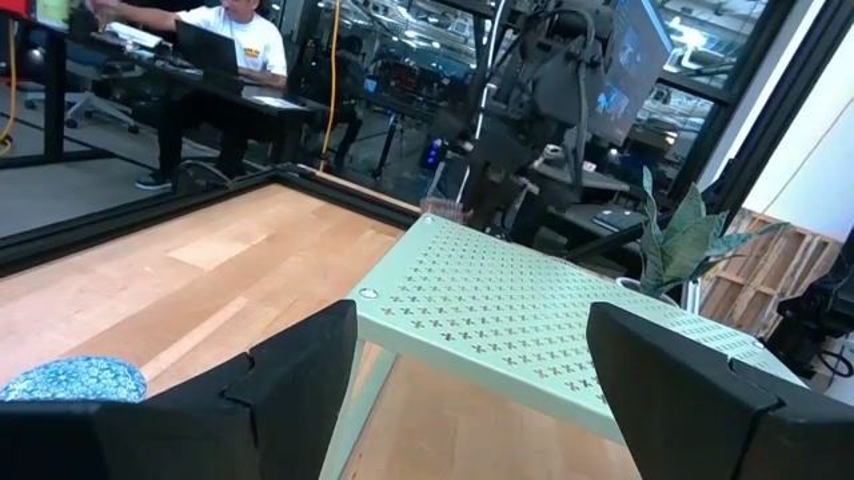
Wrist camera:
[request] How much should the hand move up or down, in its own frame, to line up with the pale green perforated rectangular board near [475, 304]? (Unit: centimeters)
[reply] 6.5 cm down
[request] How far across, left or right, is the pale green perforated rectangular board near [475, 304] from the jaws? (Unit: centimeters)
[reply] 1.6 cm right
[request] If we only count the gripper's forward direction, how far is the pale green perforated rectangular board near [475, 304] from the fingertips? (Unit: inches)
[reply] 5.2 in
